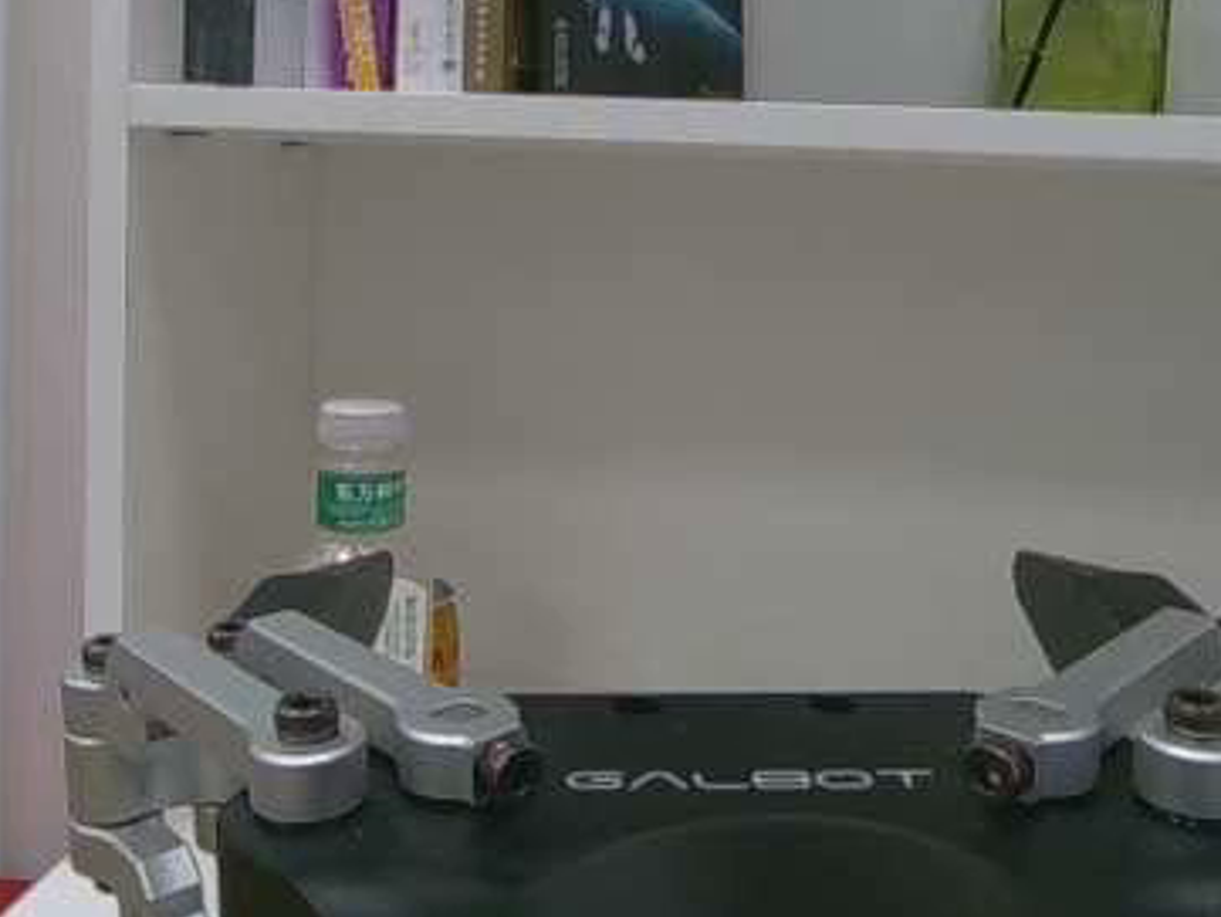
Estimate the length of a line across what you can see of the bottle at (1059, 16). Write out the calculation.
True size ≈ 9.0 cm
Edge pixels: (999, 16), (1168, 16)
Apparent size = 1168 − 999 = 169 px
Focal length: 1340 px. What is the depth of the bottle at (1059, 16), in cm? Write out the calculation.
Distance from the camera = focal length × true size ÷ apparent size = 1340 × 9.0 ÷ 169 = 71.4 cm
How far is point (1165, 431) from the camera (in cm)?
77.0
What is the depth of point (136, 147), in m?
0.59
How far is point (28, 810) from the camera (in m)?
0.88
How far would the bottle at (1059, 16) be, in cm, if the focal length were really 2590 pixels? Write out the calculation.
Distance from the camera = focal length × true size ÷ apparent size = 2590 × 9.0 ÷ 169 = 137.9 cm
